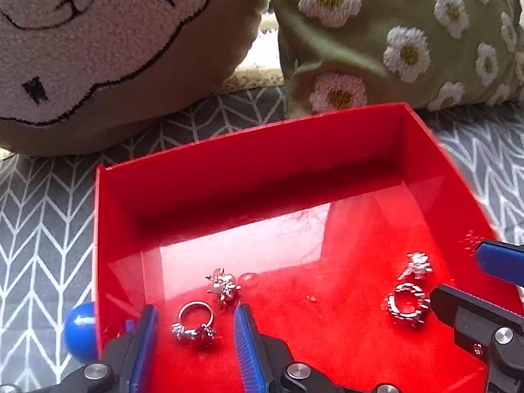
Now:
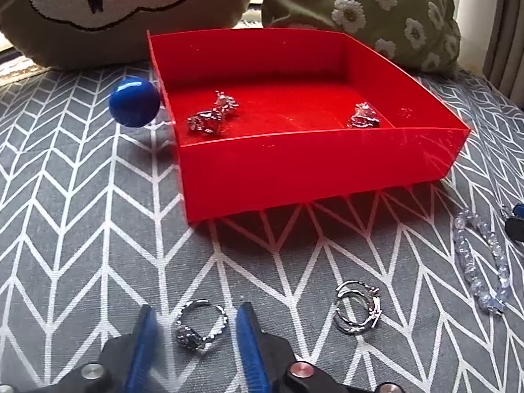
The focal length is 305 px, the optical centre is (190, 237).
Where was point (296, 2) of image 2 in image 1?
[330, 38]
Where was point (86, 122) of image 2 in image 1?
[58, 287]
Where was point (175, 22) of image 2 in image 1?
[153, 89]
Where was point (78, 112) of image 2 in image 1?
[49, 263]
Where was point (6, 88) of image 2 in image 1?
out of view
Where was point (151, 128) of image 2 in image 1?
hidden
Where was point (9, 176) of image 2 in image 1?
out of view
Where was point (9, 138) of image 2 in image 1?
out of view
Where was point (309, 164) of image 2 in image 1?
out of view
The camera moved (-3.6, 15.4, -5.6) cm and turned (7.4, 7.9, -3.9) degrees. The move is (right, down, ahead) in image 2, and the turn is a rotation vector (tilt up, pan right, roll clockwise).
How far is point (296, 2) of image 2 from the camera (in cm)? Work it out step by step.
Match in image 1: (330, 38)
Lens distortion: too large to triangulate
Depth by eye: about 25.6 cm
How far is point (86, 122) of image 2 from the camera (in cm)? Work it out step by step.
Match in image 1: (58, 287)
Lens distortion: too large to triangulate
Depth by eye: about 23.9 cm
